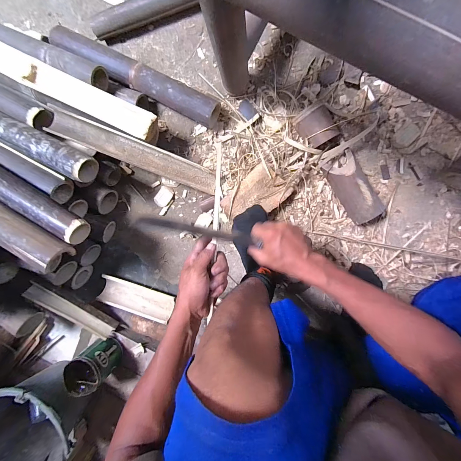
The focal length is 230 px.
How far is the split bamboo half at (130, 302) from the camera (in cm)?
70.0
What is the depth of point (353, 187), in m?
0.540
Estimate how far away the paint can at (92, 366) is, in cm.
63.2
